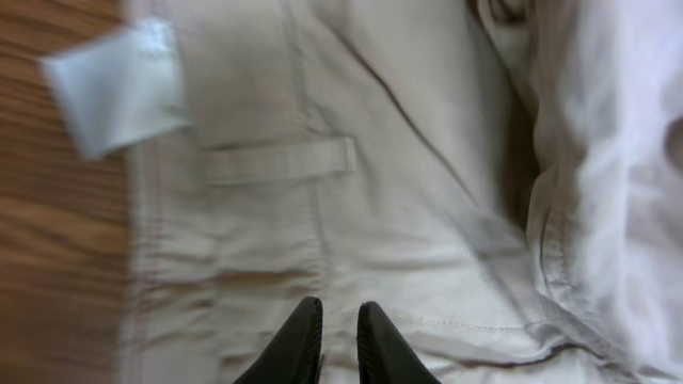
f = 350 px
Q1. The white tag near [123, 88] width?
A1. ~0.043 m.

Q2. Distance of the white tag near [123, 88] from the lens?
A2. ~0.125 m.

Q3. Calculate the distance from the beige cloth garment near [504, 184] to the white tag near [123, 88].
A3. ~0.152 m.

